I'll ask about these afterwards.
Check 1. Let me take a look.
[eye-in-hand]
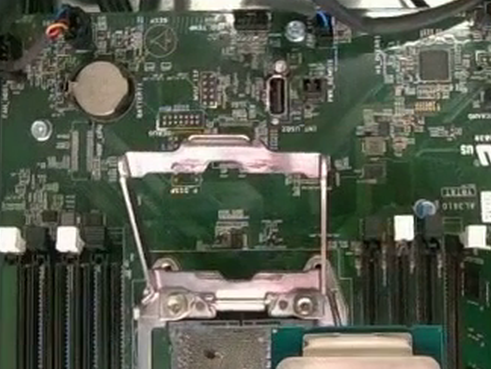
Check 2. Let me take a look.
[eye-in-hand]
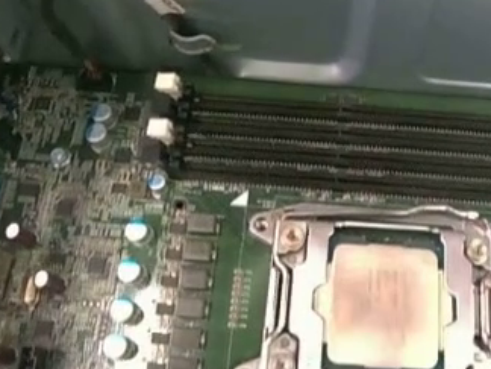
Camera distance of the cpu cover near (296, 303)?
21.3 cm.
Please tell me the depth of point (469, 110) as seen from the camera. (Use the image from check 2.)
24.1 cm.
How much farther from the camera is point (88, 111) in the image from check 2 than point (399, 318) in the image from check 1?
4.5 cm.
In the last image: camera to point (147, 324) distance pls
22.1 cm.
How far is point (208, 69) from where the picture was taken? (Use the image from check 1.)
22.8 cm.
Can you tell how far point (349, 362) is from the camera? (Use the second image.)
20.2 cm.
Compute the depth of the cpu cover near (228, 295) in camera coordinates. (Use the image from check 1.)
21.2 cm.
